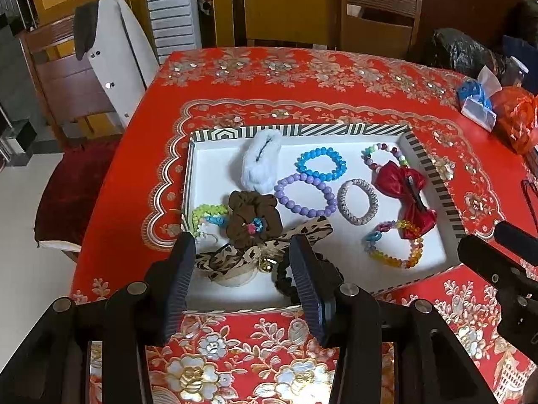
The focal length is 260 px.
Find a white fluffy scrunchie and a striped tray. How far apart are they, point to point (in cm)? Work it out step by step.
White fluffy scrunchie: at (261, 158), depth ≈ 28.4 cm
Striped tray: at (431, 176), depth ≈ 29.2 cm
Offset across the image ≈ 24.3 cm
Depth offset = 29.2 - 28.4 = 0.8 cm
Straight-line distance = sqrt(offset across the image^2 + depth offset^2) = sqrt(24.3^2 + 0.8^2) = 24.3 cm
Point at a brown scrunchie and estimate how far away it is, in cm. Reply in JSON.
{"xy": [254, 216], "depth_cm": 26.8}
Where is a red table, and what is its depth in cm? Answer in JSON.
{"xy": [244, 345], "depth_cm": 20.7}
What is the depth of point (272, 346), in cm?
20.6
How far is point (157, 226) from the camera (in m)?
0.290
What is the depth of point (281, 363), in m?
0.194
